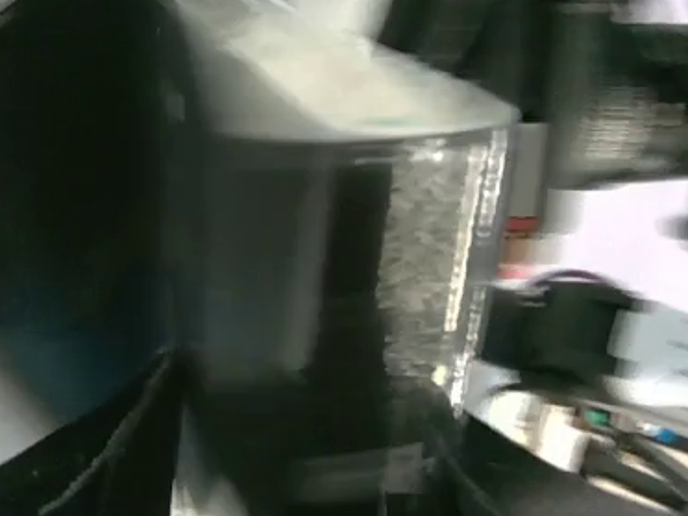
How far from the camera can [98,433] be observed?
93 mm

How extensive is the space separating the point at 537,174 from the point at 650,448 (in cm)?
141.0

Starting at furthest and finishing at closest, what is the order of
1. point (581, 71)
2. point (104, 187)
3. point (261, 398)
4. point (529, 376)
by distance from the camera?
point (529, 376) → point (581, 71) → point (104, 187) → point (261, 398)

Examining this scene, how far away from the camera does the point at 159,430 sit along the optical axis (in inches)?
4.03

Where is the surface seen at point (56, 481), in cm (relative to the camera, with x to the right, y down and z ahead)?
(-3.2, 2.5, 7.7)

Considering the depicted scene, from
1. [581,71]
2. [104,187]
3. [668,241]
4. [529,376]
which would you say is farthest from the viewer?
[668,241]

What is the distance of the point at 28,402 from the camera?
0.668 feet

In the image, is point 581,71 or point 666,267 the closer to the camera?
point 581,71

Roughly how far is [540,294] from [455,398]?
481 mm

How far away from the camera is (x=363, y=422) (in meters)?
0.094

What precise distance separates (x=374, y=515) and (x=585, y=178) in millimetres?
168

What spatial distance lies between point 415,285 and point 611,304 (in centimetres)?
47.4

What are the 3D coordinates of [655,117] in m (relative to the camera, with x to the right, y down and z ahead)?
(0.098, -0.044, 0.237)

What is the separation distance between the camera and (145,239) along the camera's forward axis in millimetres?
211

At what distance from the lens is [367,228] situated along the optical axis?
0.083 metres

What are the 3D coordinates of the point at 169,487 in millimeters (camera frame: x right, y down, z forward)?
(-27, 35, 108)

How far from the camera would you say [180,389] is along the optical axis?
4.78 inches

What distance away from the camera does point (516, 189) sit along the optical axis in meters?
0.224

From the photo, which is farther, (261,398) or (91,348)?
(91,348)

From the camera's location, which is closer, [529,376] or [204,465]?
[204,465]

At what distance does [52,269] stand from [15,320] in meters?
0.016

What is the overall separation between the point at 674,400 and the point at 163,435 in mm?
463

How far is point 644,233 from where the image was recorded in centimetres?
81.9
